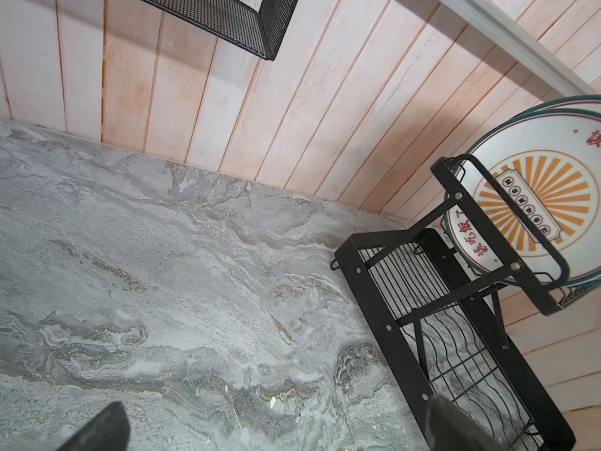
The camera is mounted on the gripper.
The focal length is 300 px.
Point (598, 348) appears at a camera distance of 0.646 m.
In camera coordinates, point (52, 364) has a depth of 0.277 m.
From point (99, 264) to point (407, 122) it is 0.575 m.
